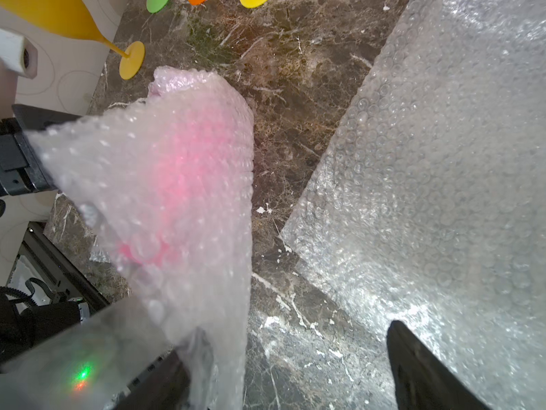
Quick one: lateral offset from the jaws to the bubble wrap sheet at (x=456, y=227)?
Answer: 4.8 inches right
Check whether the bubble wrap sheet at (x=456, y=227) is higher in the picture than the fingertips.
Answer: yes
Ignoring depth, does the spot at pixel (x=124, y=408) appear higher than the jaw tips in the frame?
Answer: no
